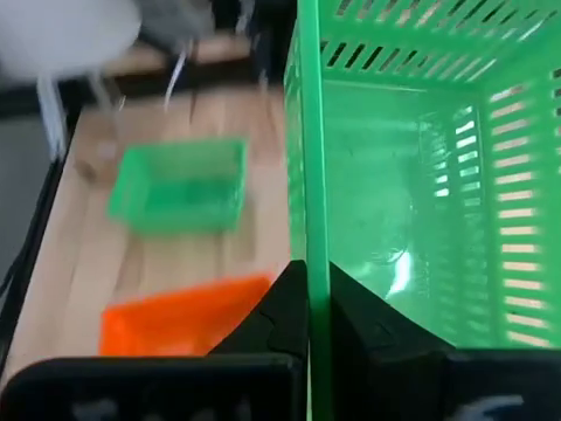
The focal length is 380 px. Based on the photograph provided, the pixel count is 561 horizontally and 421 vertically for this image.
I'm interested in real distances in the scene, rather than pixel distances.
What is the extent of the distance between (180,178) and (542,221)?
42.9 cm

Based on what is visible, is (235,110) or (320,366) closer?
(320,366)

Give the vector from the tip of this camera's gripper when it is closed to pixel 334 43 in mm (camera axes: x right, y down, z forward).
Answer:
(16, -97, 71)

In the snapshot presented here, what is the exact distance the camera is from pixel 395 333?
65mm

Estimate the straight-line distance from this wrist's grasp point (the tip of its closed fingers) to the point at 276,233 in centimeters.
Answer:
35.4

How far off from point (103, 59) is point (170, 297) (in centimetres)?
26.3

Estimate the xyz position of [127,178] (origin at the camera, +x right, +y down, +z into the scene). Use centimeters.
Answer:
(-19.0, -4.0, 46.9)

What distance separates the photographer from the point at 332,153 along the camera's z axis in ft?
0.63

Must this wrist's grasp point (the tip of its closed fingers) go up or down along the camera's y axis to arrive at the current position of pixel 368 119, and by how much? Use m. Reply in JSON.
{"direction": "up", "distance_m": 0.066}

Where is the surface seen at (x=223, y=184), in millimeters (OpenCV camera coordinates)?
(-77, -36, 515)

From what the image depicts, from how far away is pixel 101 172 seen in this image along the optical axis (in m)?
0.52

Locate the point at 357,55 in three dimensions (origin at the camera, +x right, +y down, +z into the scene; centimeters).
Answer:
(3.8, -7.7, 18.9)

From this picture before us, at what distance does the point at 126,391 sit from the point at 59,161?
2.079 ft

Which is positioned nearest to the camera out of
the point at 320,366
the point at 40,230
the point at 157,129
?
the point at 320,366

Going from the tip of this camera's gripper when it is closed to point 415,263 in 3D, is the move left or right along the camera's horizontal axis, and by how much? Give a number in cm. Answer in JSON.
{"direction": "right", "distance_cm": 6.0}

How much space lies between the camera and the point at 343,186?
192 millimetres

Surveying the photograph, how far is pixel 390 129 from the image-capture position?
0.668 feet

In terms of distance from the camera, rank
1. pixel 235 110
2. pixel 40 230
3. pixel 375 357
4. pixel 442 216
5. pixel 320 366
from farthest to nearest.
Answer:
1. pixel 235 110
2. pixel 40 230
3. pixel 442 216
4. pixel 320 366
5. pixel 375 357

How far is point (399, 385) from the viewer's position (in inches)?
1.93

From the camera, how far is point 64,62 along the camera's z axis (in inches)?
15.08

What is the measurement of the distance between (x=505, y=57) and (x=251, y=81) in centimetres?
50.5

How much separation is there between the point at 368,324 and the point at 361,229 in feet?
0.41

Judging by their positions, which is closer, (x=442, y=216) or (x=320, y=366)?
(x=320, y=366)

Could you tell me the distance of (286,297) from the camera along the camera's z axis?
0.260 ft

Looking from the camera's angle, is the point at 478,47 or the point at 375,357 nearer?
the point at 375,357

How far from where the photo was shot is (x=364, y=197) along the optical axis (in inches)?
7.65
